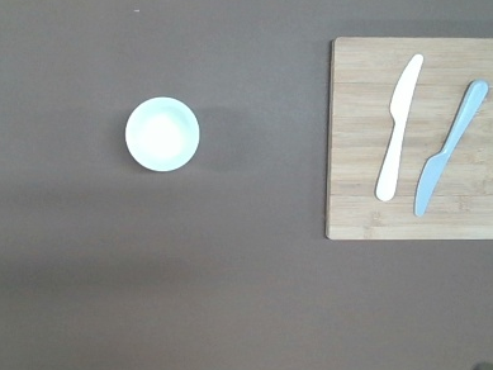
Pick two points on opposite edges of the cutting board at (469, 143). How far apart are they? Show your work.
Physical size ≈ 23.6 cm
Edges: (469, 39), (469, 238)
Size in pixels = 238 − 39 = 199 px
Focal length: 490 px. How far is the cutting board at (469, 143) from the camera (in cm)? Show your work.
Depth = focal length × physical size ÷ size in pixels = 490 × 23.6 ÷ 199 = 58.1 cm
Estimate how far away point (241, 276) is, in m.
0.613
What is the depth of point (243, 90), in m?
0.579
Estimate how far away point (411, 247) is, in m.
0.610
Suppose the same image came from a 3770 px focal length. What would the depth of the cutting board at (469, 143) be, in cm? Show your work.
Depth = focal length × physical size ÷ size in pixels = 3770 × 23.6 ÷ 199 = 447.1 cm
